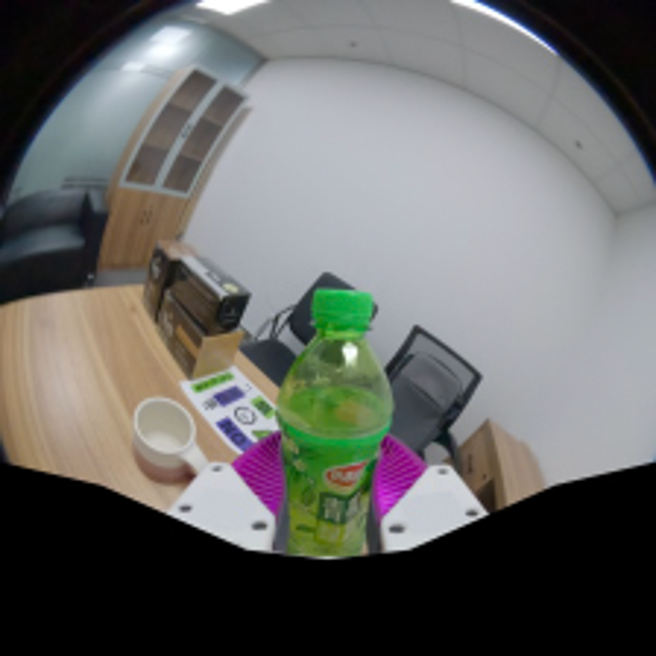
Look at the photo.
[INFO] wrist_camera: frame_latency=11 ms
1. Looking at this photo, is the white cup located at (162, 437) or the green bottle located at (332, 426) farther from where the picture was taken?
The white cup
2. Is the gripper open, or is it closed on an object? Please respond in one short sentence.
The gripper is closed around a bottle.
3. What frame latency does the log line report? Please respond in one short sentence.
The reported frame latency is 11 ms.
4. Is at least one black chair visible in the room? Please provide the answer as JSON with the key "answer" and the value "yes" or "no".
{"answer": "yes"}
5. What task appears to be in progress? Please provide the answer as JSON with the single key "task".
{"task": "holding and moving a bottled drink with the gripper"}
